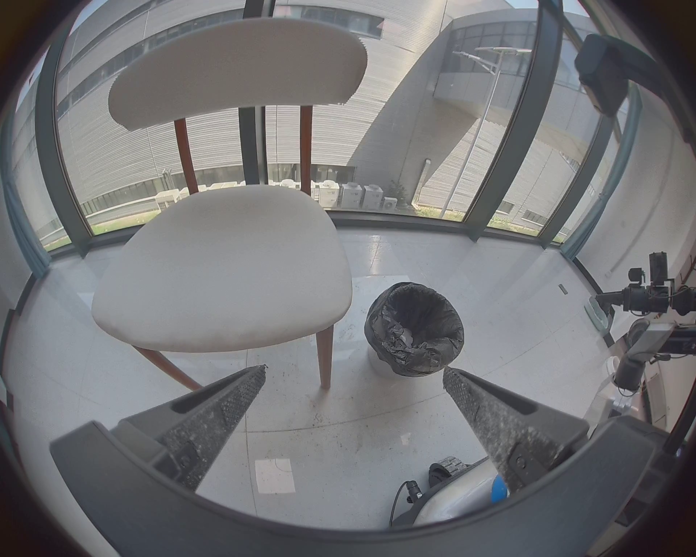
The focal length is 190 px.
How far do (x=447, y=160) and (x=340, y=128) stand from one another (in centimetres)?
66.9

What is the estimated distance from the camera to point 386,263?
0.928m

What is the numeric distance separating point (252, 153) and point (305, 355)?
0.795 metres

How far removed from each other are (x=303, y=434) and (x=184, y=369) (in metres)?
0.425

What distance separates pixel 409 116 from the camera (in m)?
0.754

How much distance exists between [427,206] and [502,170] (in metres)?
0.592

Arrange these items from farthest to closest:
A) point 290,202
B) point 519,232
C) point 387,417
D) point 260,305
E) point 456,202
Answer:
point 519,232, point 456,202, point 387,417, point 290,202, point 260,305

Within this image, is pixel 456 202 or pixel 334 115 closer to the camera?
pixel 334 115

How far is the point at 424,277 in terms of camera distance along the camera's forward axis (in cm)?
90.8

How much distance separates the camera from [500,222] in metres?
1.408

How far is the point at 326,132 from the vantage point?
767 mm

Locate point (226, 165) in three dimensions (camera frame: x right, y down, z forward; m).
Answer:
(-0.598, -0.563, 0.741)

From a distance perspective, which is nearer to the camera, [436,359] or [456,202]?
[436,359]

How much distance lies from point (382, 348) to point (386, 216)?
3.164 ft

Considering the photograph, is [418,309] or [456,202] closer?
[418,309]

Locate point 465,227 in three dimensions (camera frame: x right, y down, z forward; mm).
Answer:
(925, -411, 1304)

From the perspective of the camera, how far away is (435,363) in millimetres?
357

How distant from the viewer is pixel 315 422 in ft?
1.458

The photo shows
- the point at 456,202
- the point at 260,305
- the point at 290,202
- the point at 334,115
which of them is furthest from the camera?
the point at 456,202

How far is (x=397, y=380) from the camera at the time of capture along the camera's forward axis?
559mm

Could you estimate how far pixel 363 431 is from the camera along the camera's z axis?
443 mm

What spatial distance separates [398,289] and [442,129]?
3.302 feet

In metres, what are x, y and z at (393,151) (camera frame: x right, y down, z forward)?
(0.249, -0.697, 0.887)
